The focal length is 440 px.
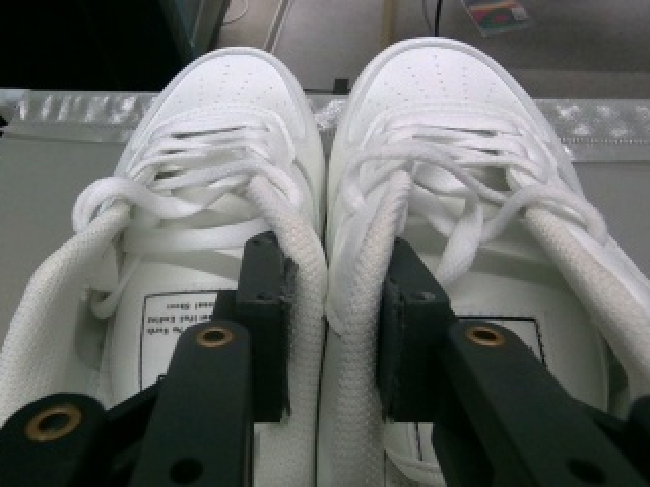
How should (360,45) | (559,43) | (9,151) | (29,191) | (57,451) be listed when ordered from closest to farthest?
(57,451), (29,191), (9,151), (360,45), (559,43)

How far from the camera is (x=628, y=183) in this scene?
264 mm

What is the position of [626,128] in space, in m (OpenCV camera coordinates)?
(0.169, -0.065, 0.263)

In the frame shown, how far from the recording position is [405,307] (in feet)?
0.244

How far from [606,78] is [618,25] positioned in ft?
0.915

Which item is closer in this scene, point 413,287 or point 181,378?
point 181,378

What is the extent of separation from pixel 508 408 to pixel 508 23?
184.2 cm

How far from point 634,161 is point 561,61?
145.1cm

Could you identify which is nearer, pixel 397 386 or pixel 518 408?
pixel 518 408

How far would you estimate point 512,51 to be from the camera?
4.994 ft

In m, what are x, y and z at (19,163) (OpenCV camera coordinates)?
(-0.227, -0.060, 0.307)

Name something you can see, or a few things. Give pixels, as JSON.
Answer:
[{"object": "white shoes", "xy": [315, 203]}]

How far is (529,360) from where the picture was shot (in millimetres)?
67

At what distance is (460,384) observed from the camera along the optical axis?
0.216ft

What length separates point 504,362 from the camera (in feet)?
0.214

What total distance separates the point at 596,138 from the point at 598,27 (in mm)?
1636

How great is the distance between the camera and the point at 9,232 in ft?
0.906

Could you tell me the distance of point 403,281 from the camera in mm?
82
